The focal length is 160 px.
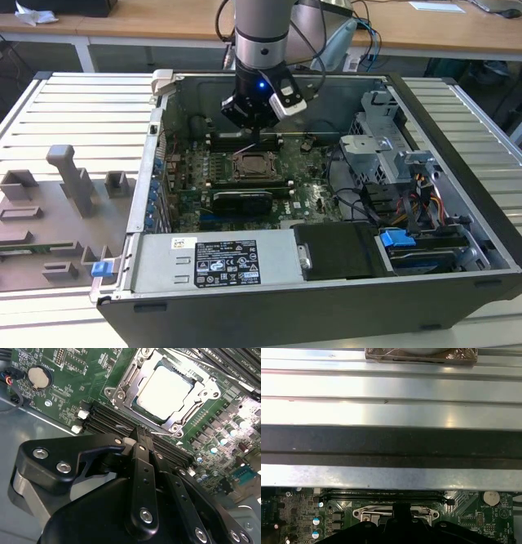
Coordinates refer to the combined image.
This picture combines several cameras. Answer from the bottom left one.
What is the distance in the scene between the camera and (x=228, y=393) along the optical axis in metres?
0.161

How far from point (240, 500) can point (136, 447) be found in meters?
0.182

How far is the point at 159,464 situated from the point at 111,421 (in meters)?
0.093

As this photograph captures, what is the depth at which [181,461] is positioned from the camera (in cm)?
21.0

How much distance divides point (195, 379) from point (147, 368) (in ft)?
0.155

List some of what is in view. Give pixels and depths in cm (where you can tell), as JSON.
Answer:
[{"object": "pale silvery cpu", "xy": [163, 391], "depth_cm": 15.6}, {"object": "thin wire locking lever", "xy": [163, 433]}, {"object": "cpu cover", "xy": [122, 386], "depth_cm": 15.9}, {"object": "coin battery", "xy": [38, 377], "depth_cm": 15.8}]

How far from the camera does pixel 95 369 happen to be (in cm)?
15.6

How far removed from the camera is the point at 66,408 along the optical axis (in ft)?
0.594

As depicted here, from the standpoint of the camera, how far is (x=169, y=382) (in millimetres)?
151

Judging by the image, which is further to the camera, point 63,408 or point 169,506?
point 63,408

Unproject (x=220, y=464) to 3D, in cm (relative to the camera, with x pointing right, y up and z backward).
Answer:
(12.1, -2.6, -21.3)

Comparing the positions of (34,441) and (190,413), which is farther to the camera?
(190,413)

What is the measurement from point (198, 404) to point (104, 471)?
0.120m

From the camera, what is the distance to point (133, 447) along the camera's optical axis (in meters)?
0.116

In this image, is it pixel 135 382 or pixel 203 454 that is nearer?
pixel 135 382

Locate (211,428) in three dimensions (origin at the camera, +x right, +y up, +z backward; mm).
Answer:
(90, 18, -178)

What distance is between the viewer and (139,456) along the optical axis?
106 millimetres

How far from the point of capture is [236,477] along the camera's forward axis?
218 mm
